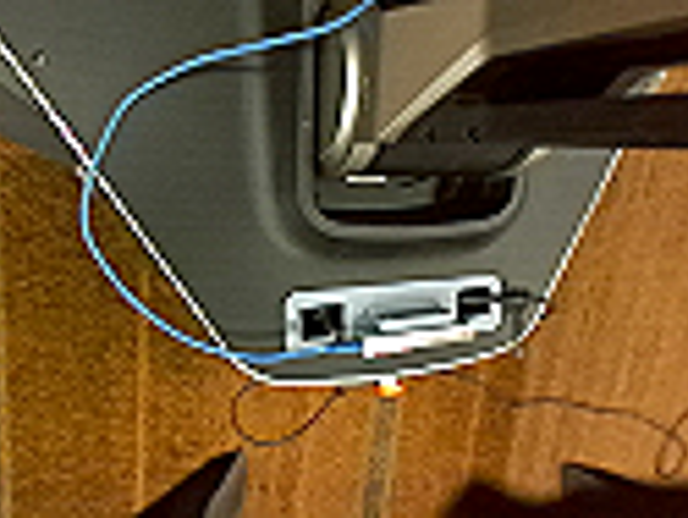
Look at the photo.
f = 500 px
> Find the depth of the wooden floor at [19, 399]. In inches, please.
Depth: 25.4 in.
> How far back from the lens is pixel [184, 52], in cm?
It's roughly 34.5 cm from the lens.
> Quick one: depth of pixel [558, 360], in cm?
Its depth is about 104.6 cm.
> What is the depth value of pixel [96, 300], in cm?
Close to 65.6 cm.
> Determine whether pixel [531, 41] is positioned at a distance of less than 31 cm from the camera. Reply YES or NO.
YES
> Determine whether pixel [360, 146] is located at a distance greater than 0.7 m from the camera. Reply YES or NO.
NO
